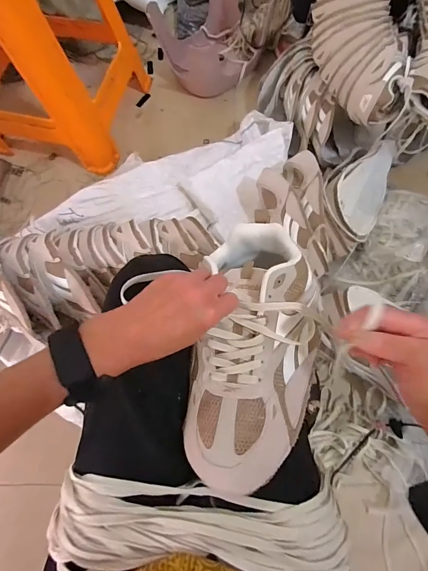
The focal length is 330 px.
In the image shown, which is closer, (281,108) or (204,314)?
(204,314)

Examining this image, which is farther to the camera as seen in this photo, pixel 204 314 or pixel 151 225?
pixel 151 225

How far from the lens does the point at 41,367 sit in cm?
23.9

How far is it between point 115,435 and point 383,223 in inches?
26.82

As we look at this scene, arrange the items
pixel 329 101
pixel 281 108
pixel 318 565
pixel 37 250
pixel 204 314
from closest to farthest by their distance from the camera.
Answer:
pixel 204 314 → pixel 318 565 → pixel 37 250 → pixel 329 101 → pixel 281 108

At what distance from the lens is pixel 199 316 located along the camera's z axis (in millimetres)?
277

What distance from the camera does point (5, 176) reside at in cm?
87.0

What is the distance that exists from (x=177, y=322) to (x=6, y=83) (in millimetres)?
1117

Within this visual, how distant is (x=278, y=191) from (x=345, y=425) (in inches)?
19.25

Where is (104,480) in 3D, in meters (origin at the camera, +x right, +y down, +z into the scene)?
(-0.109, 0.193, 0.349)

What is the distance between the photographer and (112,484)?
347 millimetres

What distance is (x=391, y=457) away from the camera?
0.640m

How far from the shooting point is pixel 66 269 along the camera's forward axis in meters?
0.563

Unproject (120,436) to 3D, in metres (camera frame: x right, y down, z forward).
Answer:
(-0.095, 0.154, 0.354)

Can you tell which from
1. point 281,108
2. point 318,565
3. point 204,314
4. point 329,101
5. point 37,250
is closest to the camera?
point 204,314

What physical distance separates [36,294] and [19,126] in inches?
24.31

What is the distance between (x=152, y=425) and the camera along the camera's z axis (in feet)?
1.191

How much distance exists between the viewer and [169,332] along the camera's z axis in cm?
26.8

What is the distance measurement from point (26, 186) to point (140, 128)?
14.16 inches

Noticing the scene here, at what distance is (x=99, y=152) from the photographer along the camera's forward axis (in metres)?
0.857

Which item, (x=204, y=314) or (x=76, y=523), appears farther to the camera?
(x=76, y=523)

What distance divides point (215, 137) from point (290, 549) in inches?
36.74

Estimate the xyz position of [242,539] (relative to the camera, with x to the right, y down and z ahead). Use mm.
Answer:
(27, 234, 323)
